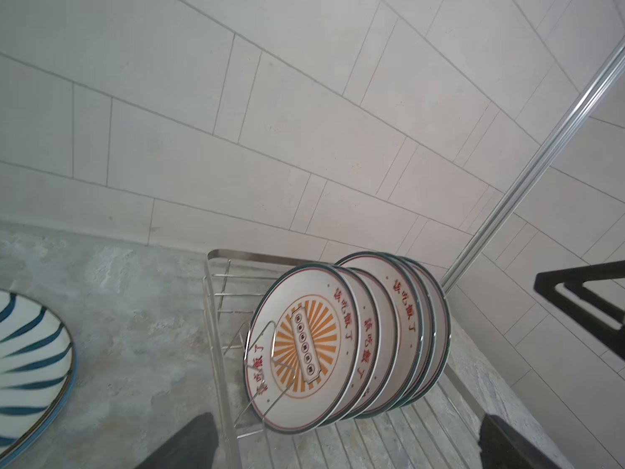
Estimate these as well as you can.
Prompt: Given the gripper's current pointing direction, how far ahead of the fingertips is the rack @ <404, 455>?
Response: 182 mm.

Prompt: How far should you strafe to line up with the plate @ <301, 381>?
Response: 50 mm left.

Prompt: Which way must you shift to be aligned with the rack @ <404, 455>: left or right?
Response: Right.

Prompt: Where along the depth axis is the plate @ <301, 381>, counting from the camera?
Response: 322 mm.

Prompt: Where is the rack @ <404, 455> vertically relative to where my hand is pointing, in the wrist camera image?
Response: 311 mm down.

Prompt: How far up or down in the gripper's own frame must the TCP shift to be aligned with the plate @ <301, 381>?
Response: 165 mm down.

